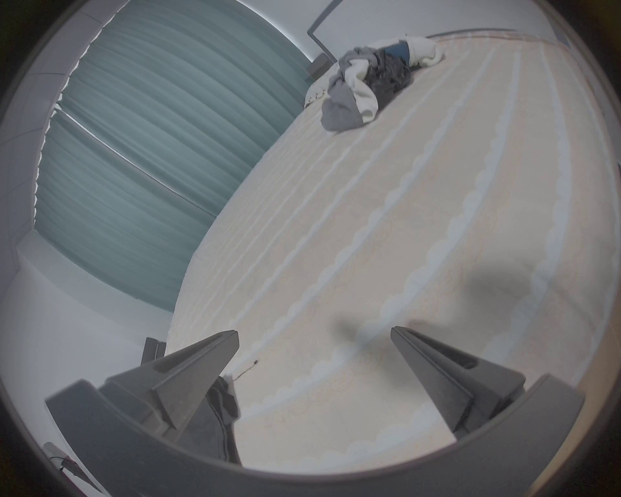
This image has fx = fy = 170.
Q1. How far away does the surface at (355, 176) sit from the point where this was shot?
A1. roughly 23 cm

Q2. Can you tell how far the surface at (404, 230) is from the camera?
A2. roughly 14 cm

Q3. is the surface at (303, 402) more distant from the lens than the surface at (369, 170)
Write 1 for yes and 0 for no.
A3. 0

